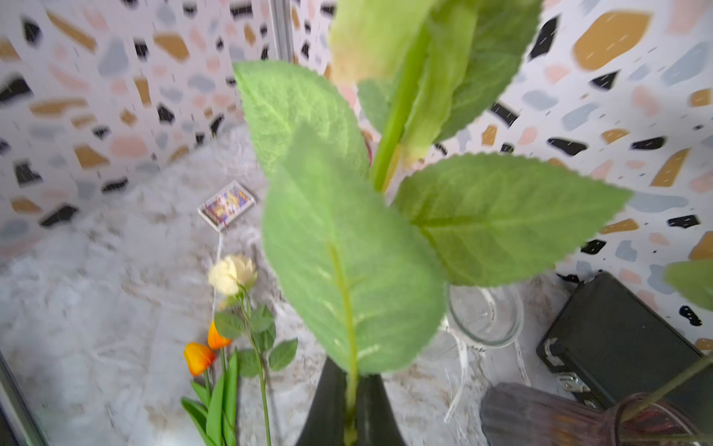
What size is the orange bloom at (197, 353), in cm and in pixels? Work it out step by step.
Actual size ~ 4.1 cm
Edge pixels: (192, 342), (205, 369)
Size in pixels = sqrt((205 - 192)**2 + (369 - 342)**2) = 30 px
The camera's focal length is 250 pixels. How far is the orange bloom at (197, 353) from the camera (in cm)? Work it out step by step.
Depth = focal length * actual size / size in pixels = 250 * 4.1 / 30 = 34.2 cm
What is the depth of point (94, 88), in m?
0.426
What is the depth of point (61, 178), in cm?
45.9
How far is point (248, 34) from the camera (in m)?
0.568
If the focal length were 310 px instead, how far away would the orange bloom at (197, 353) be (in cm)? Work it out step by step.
Depth = focal length * actual size / size in pixels = 310 * 4.1 / 30 = 42.4 cm
